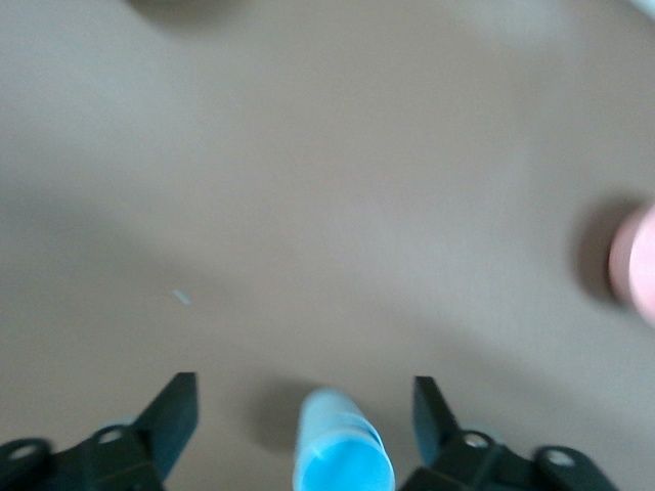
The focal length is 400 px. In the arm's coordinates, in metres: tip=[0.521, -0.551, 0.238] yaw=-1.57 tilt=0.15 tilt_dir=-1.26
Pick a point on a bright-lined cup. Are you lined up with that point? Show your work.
Bright-lined cup: at (344, 445)
Going straight down, the gripper lands at: (287, 302)
Offset right in the image ≈ 0.034 m
Offset up in the image ≈ -0.080 m
Image right, in the arm's axes = (cos(yaw), sin(yaw)) = (cos(-1.57), sin(-1.57)) = (0.001, -1.000)
Image up, in the arm's axes = (-sin(yaw), cos(yaw)) = (1.000, 0.001)
Move = offset right · image right + offset up · image up = 0.034 · (0.001, -1.000) + (-0.080) · (1.000, 0.001) = (-0.080, -0.034) m
Goal = tip + move = (0.521, -0.551) + (-0.080, -0.034) = (0.441, -0.585) m
Distance to move = √((-0.080)² + (-0.034)²) = 0.087 m
Lined up (within 0.02 m)? 0.087 ≥ 0.02, so no
